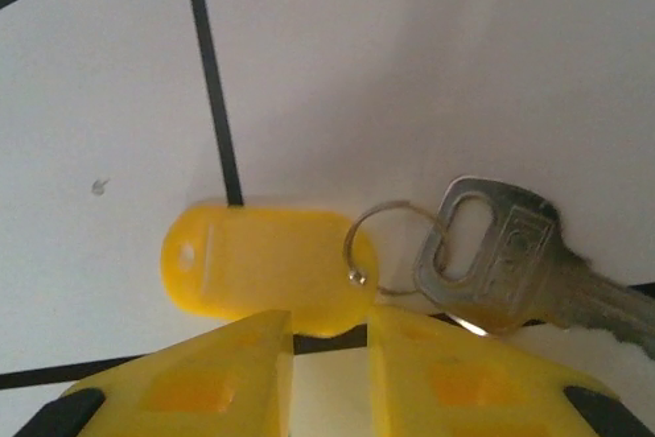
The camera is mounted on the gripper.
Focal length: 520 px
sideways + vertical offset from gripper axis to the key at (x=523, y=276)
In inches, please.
right 1.2 inches, up 0.6 inches

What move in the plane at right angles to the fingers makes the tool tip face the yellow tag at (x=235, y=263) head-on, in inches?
left 0.7 inches, up 0.2 inches

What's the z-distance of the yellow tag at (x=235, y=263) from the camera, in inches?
4.0 inches

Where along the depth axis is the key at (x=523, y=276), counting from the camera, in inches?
3.4 inches

